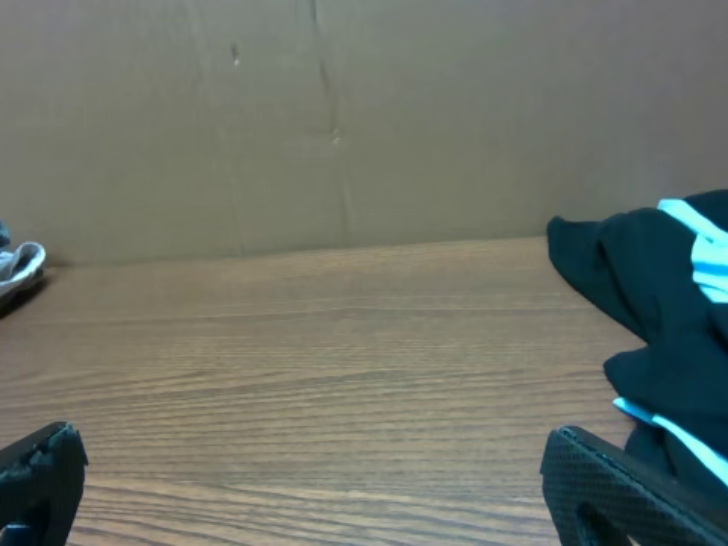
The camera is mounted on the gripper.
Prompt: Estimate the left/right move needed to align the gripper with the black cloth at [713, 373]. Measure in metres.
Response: 0.252 to the right

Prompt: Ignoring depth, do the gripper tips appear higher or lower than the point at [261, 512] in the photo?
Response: higher

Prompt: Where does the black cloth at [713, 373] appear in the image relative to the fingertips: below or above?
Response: above

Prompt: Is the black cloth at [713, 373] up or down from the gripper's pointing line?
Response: down

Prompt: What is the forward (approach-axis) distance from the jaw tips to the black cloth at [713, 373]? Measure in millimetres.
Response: 183

